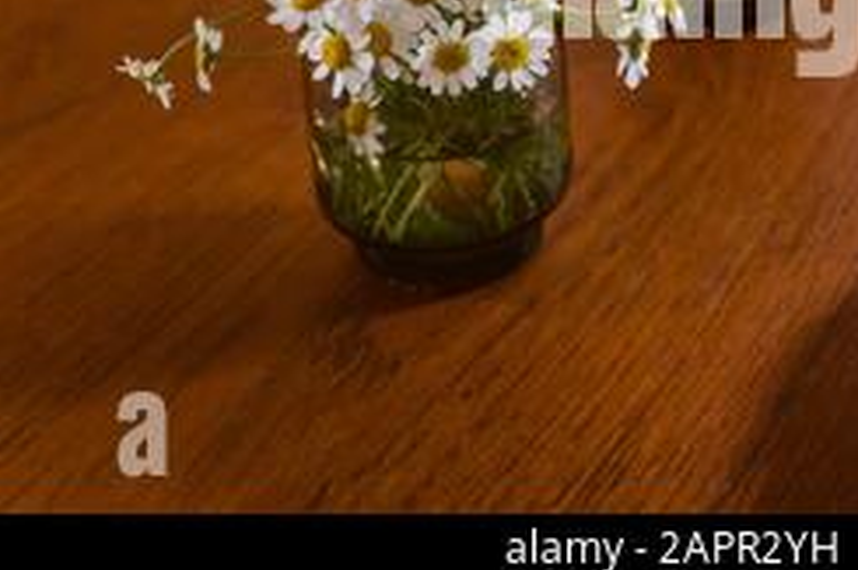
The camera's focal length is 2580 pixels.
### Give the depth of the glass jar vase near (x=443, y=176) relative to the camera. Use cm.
That's 79.6 centimeters.

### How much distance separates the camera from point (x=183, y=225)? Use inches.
That's 33.6 inches.

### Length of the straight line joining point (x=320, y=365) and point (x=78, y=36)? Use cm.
They're about 22.4 centimeters apart.

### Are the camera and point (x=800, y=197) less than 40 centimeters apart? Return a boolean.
False

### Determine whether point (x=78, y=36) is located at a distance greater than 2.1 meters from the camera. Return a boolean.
False

